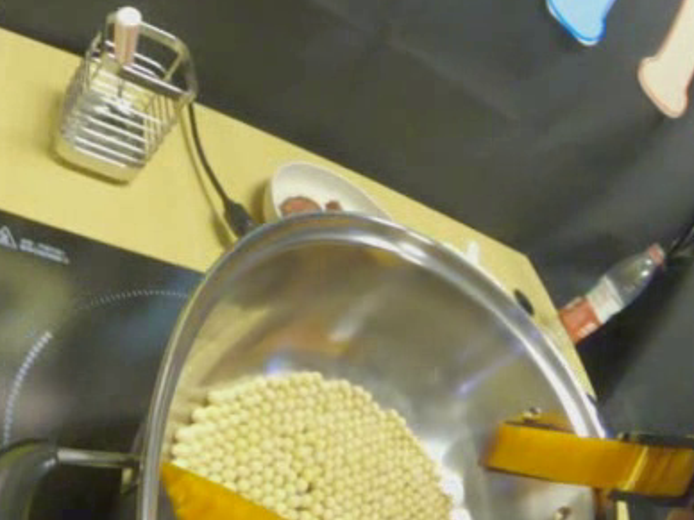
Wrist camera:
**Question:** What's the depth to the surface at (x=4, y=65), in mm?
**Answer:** Looks like 432 millimetres.

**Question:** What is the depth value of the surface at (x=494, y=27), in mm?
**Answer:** Roughly 707 millimetres from the viewpoint.

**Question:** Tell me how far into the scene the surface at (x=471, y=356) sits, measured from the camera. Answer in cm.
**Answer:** Depth: 31.9 centimetres.

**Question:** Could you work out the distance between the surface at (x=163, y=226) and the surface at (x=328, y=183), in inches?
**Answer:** 9.6 inches

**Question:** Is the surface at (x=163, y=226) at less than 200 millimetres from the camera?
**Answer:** no

